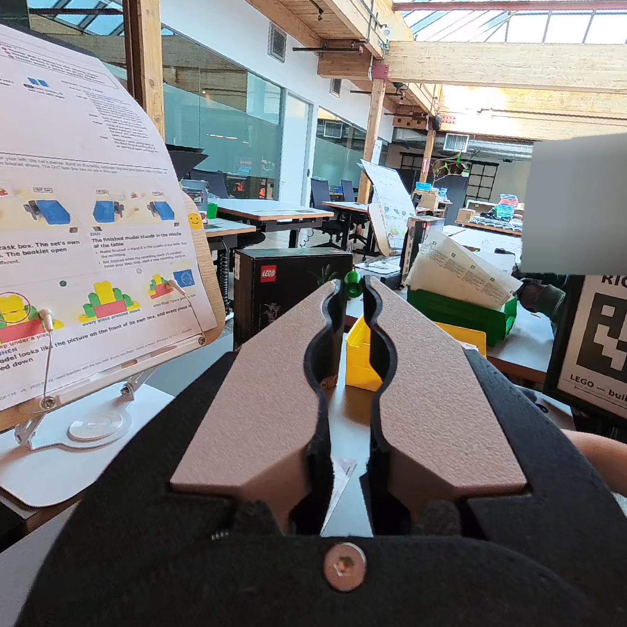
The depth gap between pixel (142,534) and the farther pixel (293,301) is 20.7 inches.
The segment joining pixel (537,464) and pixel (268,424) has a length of 2.1 inches.
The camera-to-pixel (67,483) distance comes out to 18.3 inches.
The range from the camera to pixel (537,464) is 2.5 inches.
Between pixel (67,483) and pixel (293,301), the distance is 14.1 inches.
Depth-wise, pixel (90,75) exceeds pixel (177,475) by 17.7 inches.
